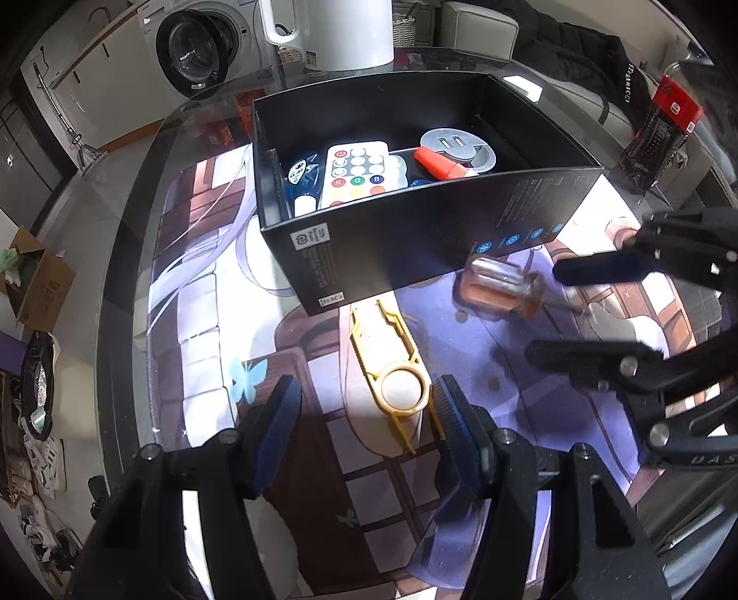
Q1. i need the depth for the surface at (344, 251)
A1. About 10.8cm.

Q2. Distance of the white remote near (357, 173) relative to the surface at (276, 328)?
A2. About 10.1cm.

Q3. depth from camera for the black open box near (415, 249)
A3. About 12.3cm.

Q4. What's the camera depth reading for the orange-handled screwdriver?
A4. About 13.2cm.

